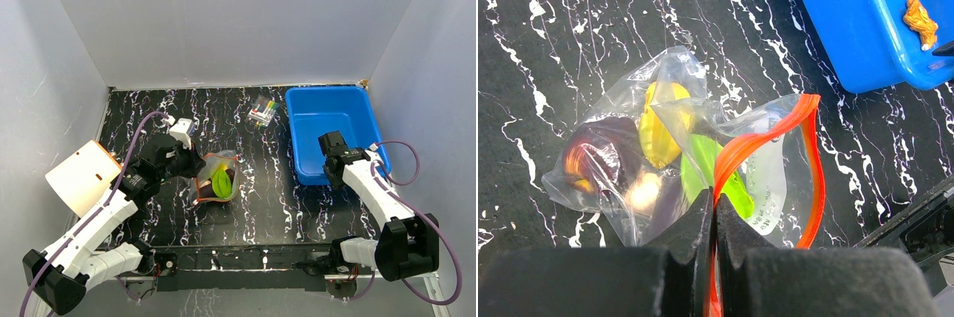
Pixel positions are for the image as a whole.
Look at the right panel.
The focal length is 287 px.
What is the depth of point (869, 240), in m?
0.426
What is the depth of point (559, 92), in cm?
31.7
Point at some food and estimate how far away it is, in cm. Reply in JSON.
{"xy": [658, 133], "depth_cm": 31.4}
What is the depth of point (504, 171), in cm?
29.2
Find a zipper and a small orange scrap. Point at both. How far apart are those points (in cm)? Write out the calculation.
Zipper: pixel (754, 141), depth ≈ 13.9 cm
Small orange scrap: pixel (921, 23), depth ≈ 49.0 cm
Difference in the image plane ≈ 40.7 cm
Depth difference = 49.0 - 13.9 = 35.1 cm
Total distance = √(difference in the image plane² + depth difference²) = √(40.7² + 35.1²) = 53.7 cm
